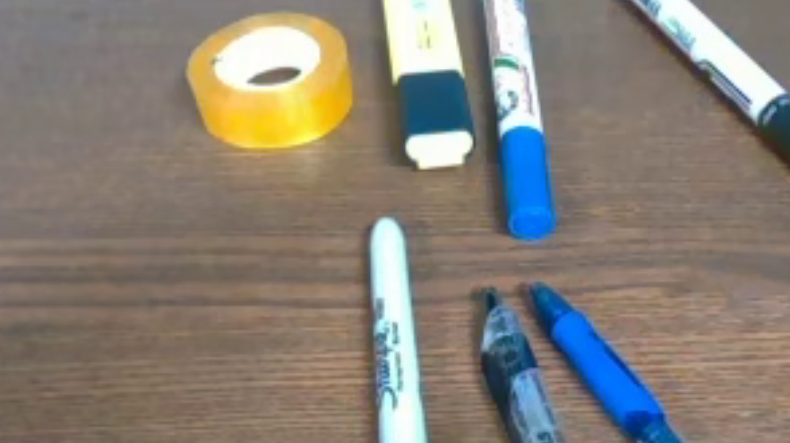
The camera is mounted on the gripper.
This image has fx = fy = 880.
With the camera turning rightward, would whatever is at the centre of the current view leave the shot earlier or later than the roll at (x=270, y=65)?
Later.
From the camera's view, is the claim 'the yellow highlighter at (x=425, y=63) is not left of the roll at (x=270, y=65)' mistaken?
No.
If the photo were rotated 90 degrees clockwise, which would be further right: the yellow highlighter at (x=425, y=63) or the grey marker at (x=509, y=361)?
The yellow highlighter.
